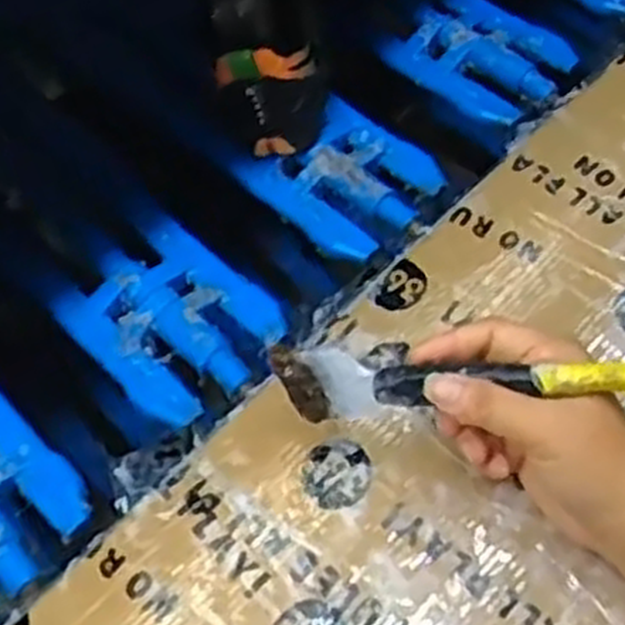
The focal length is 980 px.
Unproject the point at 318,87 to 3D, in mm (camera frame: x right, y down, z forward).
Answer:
(3, -148, 633)

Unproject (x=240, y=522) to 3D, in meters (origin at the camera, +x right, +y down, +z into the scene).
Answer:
(-0.032, 0.097, 0.494)

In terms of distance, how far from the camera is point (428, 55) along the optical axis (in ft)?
2.255

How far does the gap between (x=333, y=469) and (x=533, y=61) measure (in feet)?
1.115

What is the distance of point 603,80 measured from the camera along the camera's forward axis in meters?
0.602

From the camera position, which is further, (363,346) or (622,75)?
(622,75)

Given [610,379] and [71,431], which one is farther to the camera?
[71,431]

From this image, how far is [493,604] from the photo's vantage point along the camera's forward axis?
46.2 cm

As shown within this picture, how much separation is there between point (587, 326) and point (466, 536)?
0.416 feet

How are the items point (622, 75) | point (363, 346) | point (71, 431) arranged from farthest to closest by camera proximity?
point (71, 431) → point (622, 75) → point (363, 346)

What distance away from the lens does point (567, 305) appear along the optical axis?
52.9 cm

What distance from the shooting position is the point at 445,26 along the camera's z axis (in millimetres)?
695

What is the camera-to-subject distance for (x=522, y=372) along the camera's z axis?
1.424ft

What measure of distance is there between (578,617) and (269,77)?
1.083 feet

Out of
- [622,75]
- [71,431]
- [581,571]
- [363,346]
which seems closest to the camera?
[581,571]

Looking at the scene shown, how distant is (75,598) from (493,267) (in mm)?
261

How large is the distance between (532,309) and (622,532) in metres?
0.143

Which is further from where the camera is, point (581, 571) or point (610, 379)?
point (581, 571)

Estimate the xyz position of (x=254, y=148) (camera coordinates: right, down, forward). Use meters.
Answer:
(-0.037, -0.105, 0.625)

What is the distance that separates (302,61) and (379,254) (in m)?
0.129

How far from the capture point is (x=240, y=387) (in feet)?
1.868

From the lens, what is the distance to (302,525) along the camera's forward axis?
489 millimetres

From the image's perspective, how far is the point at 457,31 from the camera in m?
0.694
